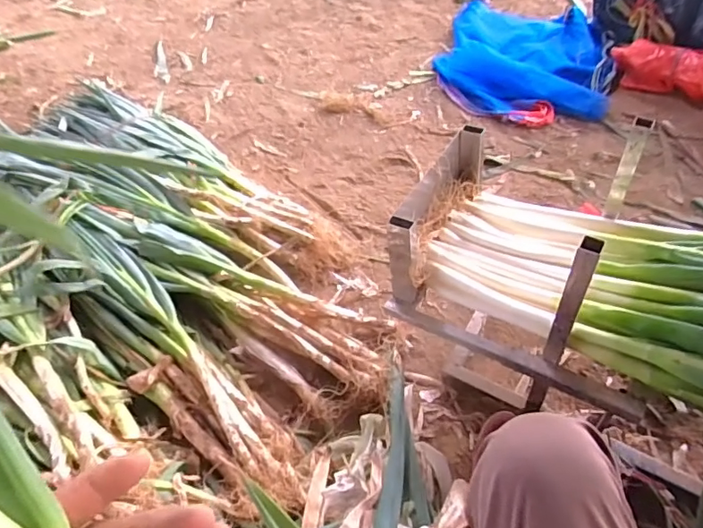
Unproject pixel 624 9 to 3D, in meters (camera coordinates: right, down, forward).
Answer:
(0.744, -0.693, 1.342)

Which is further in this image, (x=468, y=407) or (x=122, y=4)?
(x=122, y=4)

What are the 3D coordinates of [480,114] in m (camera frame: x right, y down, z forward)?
(0.345, -0.400, 1.336)

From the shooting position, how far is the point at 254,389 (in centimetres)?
89.3

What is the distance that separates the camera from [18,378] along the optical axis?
810 mm

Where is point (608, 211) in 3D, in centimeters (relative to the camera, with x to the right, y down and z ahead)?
(39.9, -8.1, 77.8)

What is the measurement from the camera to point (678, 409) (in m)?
0.774

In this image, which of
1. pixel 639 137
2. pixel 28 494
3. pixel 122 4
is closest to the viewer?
pixel 28 494

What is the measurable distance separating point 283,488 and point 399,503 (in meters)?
0.167

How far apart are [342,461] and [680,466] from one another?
0.486 m

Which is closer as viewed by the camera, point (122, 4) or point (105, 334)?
point (105, 334)

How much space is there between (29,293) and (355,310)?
0.580 metres

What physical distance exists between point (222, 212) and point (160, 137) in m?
0.285

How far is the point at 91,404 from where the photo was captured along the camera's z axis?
31.85 inches

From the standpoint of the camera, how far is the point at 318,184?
1.239 metres

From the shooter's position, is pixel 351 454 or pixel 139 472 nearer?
pixel 139 472

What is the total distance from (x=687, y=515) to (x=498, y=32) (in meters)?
1.331

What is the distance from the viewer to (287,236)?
3.429ft

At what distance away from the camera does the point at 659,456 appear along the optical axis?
0.753m

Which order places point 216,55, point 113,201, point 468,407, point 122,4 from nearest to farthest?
point 468,407, point 113,201, point 216,55, point 122,4

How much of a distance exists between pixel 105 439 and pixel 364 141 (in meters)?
0.894

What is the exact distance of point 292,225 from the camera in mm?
1049

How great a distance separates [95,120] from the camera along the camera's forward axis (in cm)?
123.6
